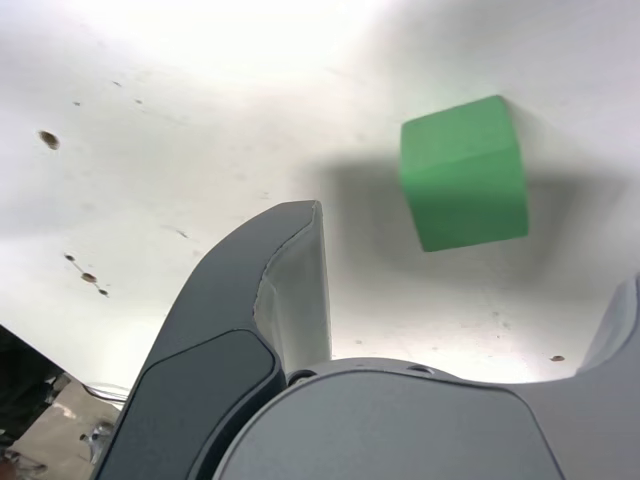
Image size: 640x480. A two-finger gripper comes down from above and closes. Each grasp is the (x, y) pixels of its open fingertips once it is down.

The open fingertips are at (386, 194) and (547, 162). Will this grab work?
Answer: Yes

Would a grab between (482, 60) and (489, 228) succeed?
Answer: Yes

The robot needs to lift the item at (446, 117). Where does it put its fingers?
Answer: [[385, 180], [542, 142]]

